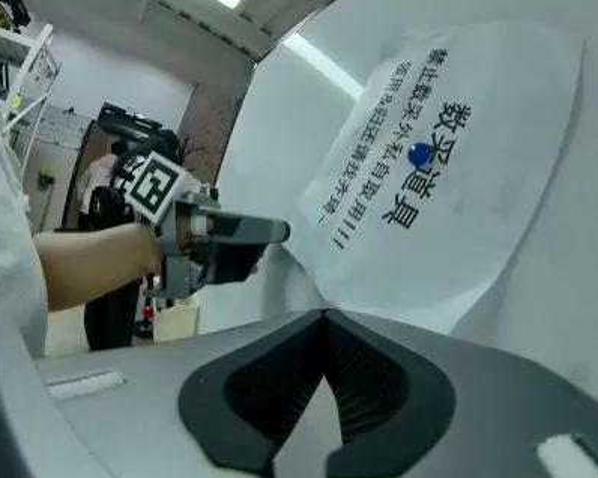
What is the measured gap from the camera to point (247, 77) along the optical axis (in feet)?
7.011

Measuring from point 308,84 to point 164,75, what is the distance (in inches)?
175.01

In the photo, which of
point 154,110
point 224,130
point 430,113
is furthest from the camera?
point 154,110

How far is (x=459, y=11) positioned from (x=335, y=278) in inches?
12.03

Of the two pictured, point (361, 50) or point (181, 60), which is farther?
point (181, 60)

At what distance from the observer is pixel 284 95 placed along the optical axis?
0.390m

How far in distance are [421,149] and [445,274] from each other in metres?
0.102

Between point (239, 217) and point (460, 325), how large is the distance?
8.78 inches

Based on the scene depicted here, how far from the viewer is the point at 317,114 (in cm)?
28.8

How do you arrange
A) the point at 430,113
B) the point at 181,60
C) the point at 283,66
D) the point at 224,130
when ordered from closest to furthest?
the point at 430,113 < the point at 283,66 < the point at 181,60 < the point at 224,130

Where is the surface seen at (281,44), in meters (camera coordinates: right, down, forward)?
(-0.064, -0.529, 0.491)

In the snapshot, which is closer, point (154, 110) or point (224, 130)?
point (224, 130)

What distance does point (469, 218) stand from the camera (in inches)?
4.99

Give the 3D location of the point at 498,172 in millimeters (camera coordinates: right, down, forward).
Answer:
(131, -40, 112)

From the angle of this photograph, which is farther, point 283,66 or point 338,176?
point 283,66

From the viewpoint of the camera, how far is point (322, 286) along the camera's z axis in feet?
0.739

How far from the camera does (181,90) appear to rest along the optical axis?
3.389m

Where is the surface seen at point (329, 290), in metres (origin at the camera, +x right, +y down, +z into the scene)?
(0.029, 0.050, 0.217)

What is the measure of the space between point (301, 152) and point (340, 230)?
5.75 inches

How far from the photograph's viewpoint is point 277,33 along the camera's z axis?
1.638m

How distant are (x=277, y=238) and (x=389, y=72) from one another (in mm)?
223

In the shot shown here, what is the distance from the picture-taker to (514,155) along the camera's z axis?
0.336ft

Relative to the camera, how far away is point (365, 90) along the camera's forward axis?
0.218m
